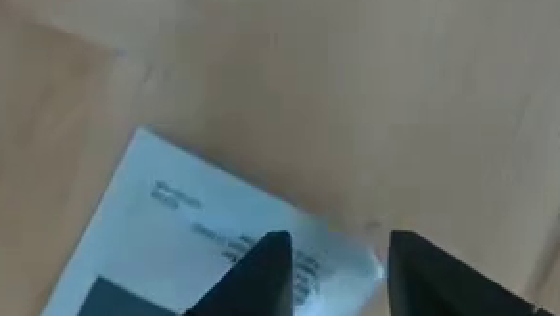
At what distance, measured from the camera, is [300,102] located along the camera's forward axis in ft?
0.37

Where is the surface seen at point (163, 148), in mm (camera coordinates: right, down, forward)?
(-20, -2, 111)

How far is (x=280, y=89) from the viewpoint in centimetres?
11.1

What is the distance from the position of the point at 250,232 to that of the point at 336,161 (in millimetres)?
20

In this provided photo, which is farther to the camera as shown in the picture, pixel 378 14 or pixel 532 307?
pixel 378 14

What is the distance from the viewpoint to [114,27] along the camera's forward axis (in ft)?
0.35

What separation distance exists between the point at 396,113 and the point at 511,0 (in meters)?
0.03

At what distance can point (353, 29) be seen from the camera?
110mm

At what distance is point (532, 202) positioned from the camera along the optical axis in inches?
4.62

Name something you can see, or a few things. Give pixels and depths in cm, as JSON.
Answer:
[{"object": "white packet", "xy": [163, 278], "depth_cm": 11.5}]

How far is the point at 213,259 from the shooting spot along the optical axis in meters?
0.12

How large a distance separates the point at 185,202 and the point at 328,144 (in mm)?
28

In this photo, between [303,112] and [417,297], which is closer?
[417,297]

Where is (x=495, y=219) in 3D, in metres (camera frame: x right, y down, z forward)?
(0.041, 0.012, 0.117)

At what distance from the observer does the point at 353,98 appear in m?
0.11

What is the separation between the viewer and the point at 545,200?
118 mm

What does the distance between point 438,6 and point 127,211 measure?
0.218 feet
